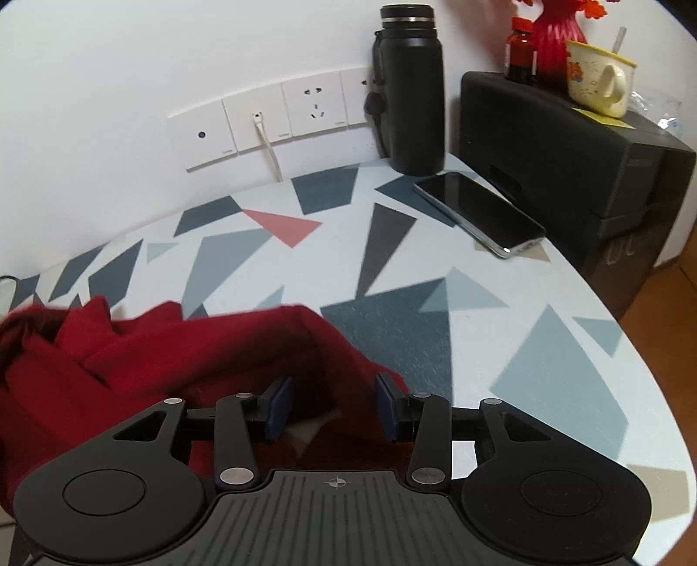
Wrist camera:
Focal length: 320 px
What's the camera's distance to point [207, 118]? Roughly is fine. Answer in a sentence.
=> Along the camera's viewing axis, point [207, 118] is 15 inches out.
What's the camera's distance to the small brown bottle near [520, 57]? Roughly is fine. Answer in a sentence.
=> Along the camera's viewing axis, the small brown bottle near [520, 57] is 11 inches out.
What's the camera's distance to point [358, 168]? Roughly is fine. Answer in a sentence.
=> Along the camera's viewing axis, point [358, 168] is 18 inches out.
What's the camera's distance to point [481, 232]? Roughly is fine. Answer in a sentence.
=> Along the camera's viewing axis, point [481, 232] is 12 inches out.
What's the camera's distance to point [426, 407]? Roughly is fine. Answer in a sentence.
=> Along the camera's viewing axis, point [426, 407] is 3 inches out.
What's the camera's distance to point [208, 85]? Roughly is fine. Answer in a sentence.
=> Along the camera's viewing axis, point [208, 85] is 14 inches out.
